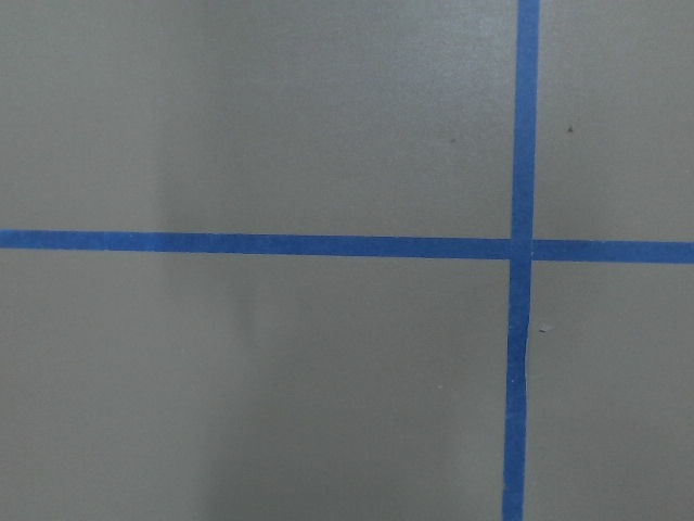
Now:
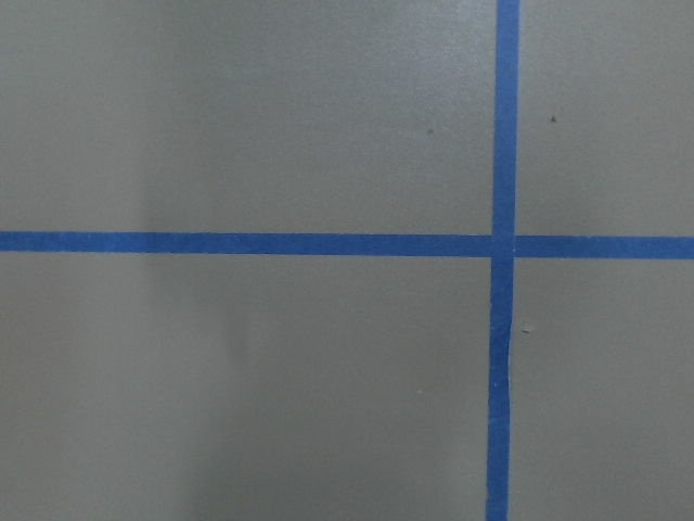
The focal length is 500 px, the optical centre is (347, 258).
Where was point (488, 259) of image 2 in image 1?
[507, 262]
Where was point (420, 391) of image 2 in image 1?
[440, 386]
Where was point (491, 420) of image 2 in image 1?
[509, 415]
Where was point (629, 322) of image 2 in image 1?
[642, 323]
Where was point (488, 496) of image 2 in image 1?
[505, 487]
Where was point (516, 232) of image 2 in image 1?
[534, 237]
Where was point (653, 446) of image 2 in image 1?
[664, 442]
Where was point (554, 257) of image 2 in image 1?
[570, 261]
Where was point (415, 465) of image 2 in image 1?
[436, 456]
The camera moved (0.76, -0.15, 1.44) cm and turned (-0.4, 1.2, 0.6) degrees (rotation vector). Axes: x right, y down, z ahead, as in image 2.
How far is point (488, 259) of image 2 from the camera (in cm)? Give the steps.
Match in image 1: (507, 262)
Lens distortion: small
Without the rotation = (507, 262) rotated by (0.4, -1.2, -0.6) degrees = (496, 257)
Shift in x = 496 - 488 = 8 px, too small to triangulate
Depth: about 23.5 cm
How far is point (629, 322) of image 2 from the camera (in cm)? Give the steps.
Match in image 1: (642, 323)
Lens distortion: small
Without the rotation = (642, 323) rotated by (0.4, -1.2, -0.6) degrees = (628, 316)
Shift in y = 316 - 322 = -6 px, too small to triangulate
Depth: about 23.1 cm
